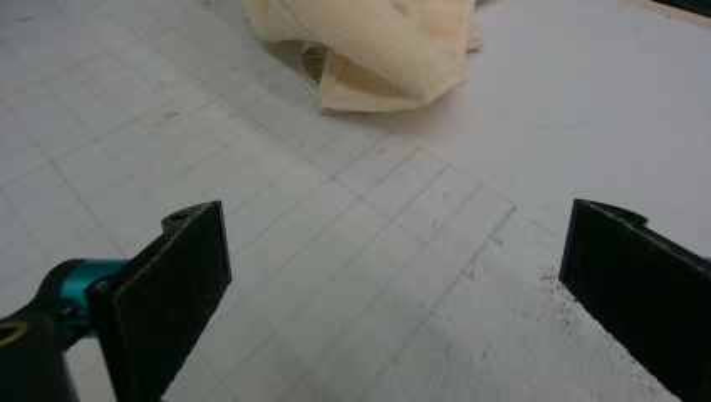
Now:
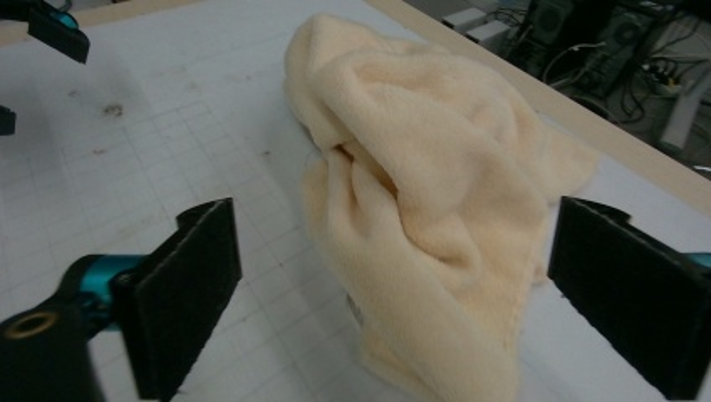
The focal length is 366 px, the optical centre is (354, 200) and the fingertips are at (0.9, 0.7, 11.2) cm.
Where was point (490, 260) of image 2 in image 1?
[428, 25]
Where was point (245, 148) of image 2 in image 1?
[183, 2]
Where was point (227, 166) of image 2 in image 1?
[166, 15]
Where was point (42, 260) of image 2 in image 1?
out of view
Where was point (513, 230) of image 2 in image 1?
[446, 3]
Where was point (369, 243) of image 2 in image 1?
out of view
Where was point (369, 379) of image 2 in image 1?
[334, 125]
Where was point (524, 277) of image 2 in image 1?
[459, 36]
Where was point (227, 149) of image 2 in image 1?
[164, 5]
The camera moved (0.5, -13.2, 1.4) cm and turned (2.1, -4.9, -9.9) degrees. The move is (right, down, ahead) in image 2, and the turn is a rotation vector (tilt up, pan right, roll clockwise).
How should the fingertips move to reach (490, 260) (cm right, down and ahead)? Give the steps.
In image 1: (428, 25)
Lens distortion: small
Corrected for the turn = (428, 25) rotated by (-2.1, 4.9, 9.9) degrees = (488, 55)
Parallax in y = 55 - 260 = -205 px
Pixels from centre = 55 - 200 = -145 px
Depth = (focal length * move down - pixels from centre * move ahead) / parallax = (366 * (-13.2) - (-145) * 1.4) / (-205) = (-4831.2 - (-203)) / (-205) = -4628.2 / (-205) = 22.6 cm
Right of the camera = (x - centre x) * depth / focal length = (490 - 354) * 22.6 / 366 = 8.4 cm
Down from the camera = (y - centre y) * depth / focal length = (260 - 200) * 22.6 / 366 = 3.7 cm
From the fingertips = (right, down, depth) - fingertips = (8.4, 3.7, 22.6) - (0.9, 0.7, 11.2) = (7.5, 3.0, 11.4) cm
Between the fingers? no
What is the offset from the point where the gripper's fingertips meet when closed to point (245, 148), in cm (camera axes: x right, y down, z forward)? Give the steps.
In image 1: (183, 2)
Lens distortion: small
Corrected for the turn = (183, 2) rotated by (-2.1, 4.9, 9.9) degrees = (256, 2)
Parallax in y = 2 - 148 = -146 px
Pixels from centre = 2 - 200 = -198 px
Depth = (focal length * move down - pixels from centre * move ahead) / parallax = (366 * (-13.2) - (-198) * 1.4) / (-146) = (-4831.2 - (-277.2)) / (-146) = -4554 / (-146) = 31.2 cm
Right of the camera = (x - centre x) * depth / focal length = (245 - 354) * 31.2 / 366 = -9.3 cm
Down from the camera = (y - centre y) * depth / focal length = (148 - 200) * 31.2 / 366 = -4.4 cm
From the fingertips = (right, down, depth) - fingertips = (-9.3, -4.4, 31.2) - (0.9, 0.7, 11.2) = (-10.2, -5.1, 20.0) cm
Between the fingers? no
